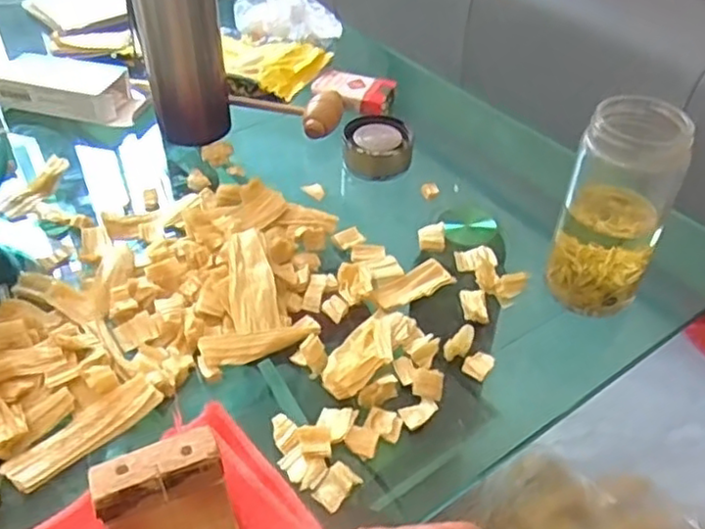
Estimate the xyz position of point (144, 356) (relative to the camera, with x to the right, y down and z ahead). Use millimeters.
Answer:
(-144, 64, 461)

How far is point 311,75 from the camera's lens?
73.4 cm

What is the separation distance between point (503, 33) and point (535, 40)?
5.7 cm

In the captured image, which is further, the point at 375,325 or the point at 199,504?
the point at 375,325

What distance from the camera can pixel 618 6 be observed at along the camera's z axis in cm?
95.5

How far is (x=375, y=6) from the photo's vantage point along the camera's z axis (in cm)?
134.1

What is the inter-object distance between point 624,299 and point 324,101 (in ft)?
1.162

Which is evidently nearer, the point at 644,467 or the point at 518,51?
the point at 644,467

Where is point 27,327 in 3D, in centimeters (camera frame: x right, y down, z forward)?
(-22.8, 4.4, 46.6)

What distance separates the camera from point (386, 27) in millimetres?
1354

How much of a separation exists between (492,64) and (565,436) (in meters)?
0.588

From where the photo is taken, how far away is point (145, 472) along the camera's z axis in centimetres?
31.0

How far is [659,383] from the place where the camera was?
3.263 ft

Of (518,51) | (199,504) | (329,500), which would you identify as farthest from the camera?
(518,51)

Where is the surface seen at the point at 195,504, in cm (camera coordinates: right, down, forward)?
(-8.4, 12.8, 35.3)

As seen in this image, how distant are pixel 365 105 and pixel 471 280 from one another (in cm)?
27.1

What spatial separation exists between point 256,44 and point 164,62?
0.191m

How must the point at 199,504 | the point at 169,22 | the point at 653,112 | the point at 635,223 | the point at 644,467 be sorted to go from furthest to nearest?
the point at 644,467
the point at 169,22
the point at 635,223
the point at 653,112
the point at 199,504

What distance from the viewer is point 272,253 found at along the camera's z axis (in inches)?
21.19

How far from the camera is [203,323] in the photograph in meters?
0.479

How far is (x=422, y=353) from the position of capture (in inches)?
18.49

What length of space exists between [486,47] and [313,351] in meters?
0.777

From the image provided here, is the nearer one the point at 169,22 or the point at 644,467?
the point at 169,22
